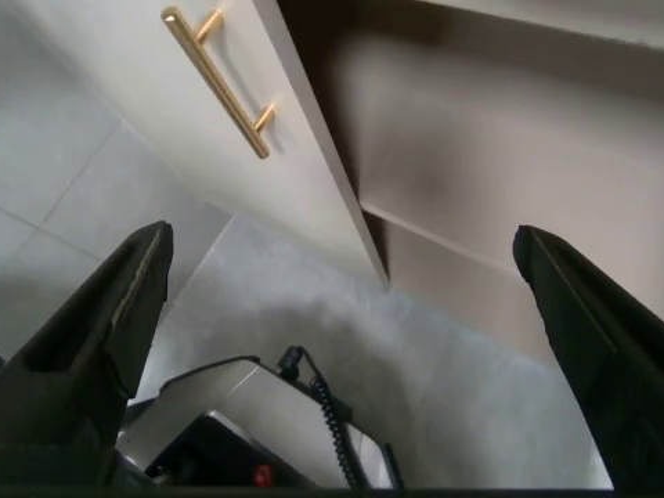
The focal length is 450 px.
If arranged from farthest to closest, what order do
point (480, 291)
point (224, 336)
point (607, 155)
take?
point (224, 336) > point (480, 291) > point (607, 155)

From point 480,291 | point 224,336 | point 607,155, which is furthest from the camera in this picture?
point 224,336

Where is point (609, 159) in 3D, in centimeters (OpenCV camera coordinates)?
(30.0, -9.7, 49.6)

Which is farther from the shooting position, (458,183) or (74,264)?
(74,264)

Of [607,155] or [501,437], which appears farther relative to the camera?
[501,437]

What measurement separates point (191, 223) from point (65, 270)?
25.8 cm

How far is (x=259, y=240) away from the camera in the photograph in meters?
1.038

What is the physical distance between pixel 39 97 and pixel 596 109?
0.680 metres

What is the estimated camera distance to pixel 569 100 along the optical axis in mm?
530

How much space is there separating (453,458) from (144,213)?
27.20 inches

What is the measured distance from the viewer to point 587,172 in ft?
1.631

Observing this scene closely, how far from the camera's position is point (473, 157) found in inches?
21.21

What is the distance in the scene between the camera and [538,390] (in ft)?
2.572

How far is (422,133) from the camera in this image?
1.840 ft

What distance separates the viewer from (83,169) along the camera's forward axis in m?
0.659

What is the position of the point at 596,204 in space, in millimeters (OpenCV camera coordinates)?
(278, -47, 481)

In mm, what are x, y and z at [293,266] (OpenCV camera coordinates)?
(-84, 38, 997)

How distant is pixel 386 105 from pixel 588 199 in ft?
0.838

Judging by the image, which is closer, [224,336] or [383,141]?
[383,141]

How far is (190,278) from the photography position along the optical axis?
103.4cm

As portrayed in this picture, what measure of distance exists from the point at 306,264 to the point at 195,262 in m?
0.246

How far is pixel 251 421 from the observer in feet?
2.196

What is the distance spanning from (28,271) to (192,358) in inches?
16.77
